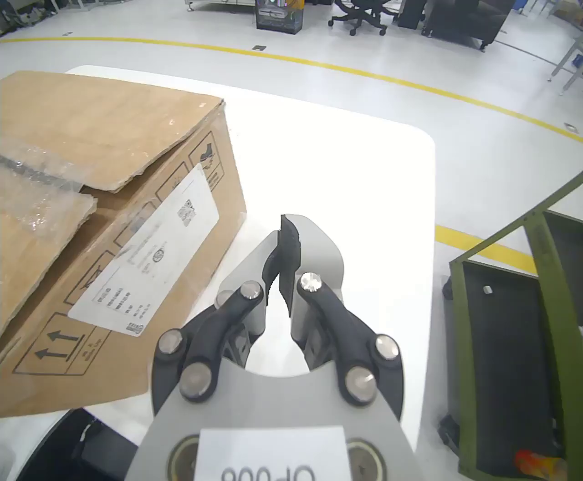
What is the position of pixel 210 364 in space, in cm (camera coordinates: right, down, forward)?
(-2.1, 3.6, 6.0)

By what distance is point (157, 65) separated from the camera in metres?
1.829

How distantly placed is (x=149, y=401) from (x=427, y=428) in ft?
2.959

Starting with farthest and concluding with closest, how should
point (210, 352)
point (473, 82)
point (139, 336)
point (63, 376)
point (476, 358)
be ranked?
point (473, 82), point (476, 358), point (139, 336), point (63, 376), point (210, 352)

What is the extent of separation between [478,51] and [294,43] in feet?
7.202

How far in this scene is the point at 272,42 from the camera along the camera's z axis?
2.068 m

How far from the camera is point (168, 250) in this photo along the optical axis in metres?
0.178

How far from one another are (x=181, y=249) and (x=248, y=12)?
3.631m

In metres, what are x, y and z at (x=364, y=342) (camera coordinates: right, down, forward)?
(0.027, 0.036, 0.071)

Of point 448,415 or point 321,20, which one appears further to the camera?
point 321,20

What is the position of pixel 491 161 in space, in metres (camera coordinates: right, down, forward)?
(1.336, -0.471, 1.300)

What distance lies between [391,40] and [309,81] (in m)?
1.432

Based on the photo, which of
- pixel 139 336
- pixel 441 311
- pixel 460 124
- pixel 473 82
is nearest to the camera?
pixel 139 336

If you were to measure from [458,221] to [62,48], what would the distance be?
4.061 m

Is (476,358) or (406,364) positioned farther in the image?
(476,358)

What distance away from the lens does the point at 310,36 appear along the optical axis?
2167mm

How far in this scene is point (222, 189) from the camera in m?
0.227

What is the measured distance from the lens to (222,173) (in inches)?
8.56

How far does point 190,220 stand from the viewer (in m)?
0.193

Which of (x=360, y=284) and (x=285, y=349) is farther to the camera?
(x=360, y=284)

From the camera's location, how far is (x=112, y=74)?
0.540 m

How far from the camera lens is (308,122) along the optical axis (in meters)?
0.426

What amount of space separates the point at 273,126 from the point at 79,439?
83.5cm
